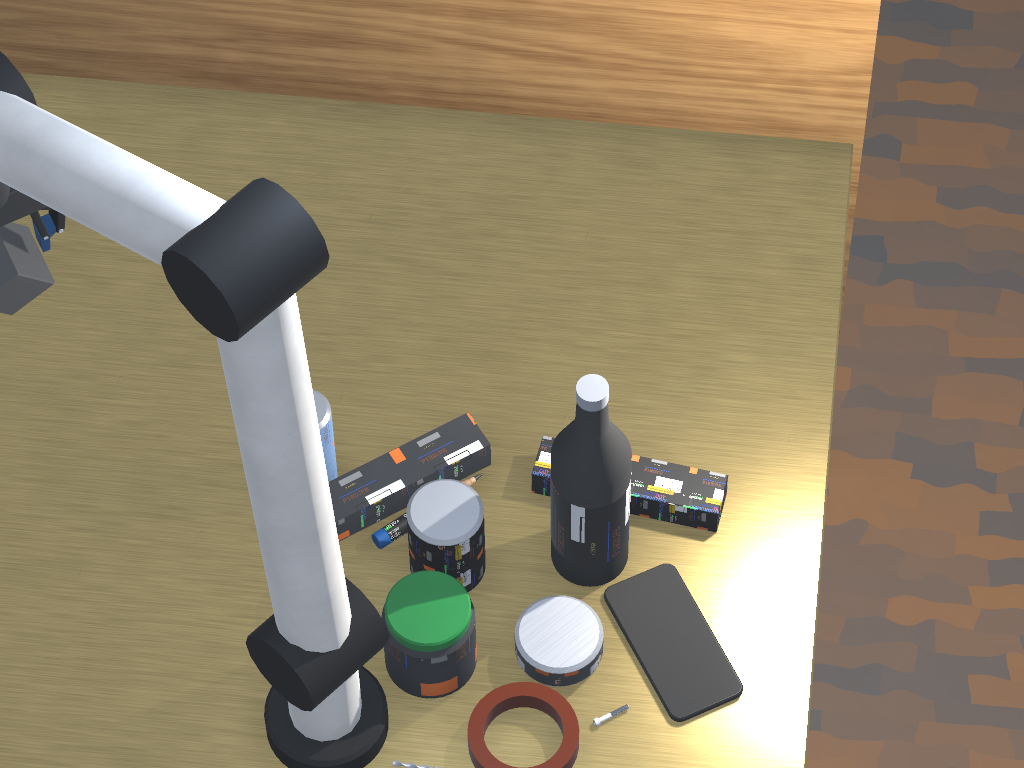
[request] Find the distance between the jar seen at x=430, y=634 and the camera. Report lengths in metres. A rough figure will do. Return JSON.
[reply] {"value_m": 3.3}
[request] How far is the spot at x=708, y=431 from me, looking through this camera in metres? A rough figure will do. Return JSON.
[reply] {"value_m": 3.6}
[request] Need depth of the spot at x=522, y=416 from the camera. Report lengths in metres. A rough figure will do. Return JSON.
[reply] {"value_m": 3.6}
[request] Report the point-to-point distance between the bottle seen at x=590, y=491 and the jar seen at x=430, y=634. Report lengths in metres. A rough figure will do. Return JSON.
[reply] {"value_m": 0.2}
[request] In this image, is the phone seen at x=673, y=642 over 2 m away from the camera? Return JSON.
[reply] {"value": true}
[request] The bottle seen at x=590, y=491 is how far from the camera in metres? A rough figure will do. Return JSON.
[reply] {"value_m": 3.3}
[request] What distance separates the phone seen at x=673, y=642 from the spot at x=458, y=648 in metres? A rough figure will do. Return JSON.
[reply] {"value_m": 0.2}
